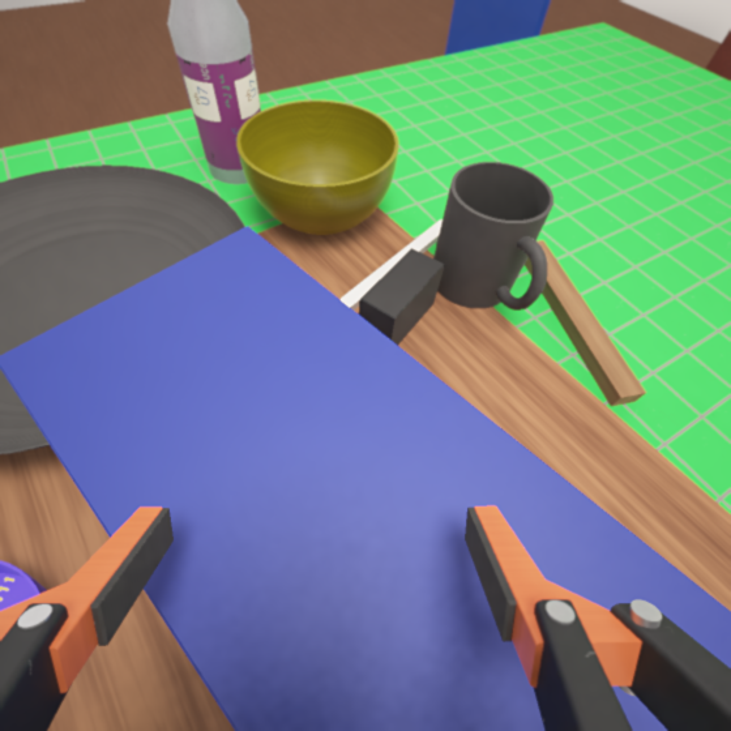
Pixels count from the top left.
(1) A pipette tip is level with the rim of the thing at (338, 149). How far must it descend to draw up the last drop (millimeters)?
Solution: 67
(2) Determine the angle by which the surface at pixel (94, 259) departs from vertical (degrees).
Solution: 90
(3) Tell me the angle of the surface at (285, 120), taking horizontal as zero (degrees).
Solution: 87
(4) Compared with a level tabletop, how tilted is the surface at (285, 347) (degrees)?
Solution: 0
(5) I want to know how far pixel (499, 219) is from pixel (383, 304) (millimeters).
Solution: 94
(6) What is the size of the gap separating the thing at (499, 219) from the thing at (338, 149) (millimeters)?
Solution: 56
